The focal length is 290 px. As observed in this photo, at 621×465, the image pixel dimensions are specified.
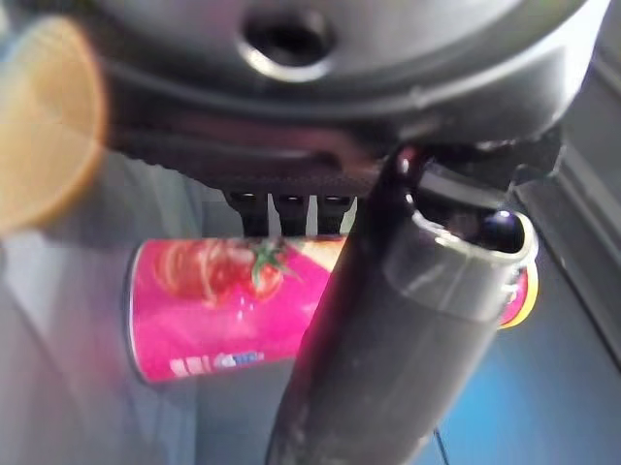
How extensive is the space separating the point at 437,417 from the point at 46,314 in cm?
9.5

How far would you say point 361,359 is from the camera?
0.065 m

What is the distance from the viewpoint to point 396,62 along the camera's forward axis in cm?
4.6

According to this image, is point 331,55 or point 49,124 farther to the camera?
point 49,124

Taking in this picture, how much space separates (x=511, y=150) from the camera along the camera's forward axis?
0.175 ft

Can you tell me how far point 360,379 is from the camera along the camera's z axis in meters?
0.066

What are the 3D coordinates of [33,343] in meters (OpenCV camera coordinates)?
(-0.063, 0.022, 0.063)

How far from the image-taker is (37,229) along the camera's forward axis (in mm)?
64

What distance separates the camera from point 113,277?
103 mm

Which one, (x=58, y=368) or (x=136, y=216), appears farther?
(x=136, y=216)

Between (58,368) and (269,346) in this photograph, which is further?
(269,346)

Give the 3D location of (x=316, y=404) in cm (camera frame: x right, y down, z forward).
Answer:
(-0.2, 4.1, 7.5)

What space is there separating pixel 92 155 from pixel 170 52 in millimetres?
63

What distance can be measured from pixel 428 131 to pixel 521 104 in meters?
0.015

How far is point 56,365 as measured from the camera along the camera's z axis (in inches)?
2.90

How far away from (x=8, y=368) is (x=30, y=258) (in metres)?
0.023

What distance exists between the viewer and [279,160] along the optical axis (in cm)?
6.0
